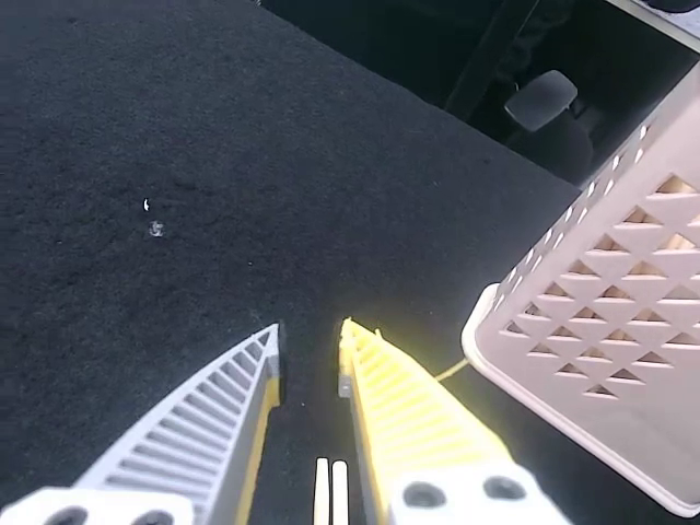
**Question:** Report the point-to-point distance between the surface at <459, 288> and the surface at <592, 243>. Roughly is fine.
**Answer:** 10 cm

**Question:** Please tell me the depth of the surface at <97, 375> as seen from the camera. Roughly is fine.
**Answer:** 19 cm

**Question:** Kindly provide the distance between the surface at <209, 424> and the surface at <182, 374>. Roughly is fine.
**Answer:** 11 cm

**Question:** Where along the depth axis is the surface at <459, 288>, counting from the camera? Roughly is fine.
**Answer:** 29 cm

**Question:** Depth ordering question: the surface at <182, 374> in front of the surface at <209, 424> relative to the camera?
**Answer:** nope

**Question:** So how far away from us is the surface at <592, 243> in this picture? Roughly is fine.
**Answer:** 20 cm

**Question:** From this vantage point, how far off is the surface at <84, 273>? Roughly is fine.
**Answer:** 22 cm

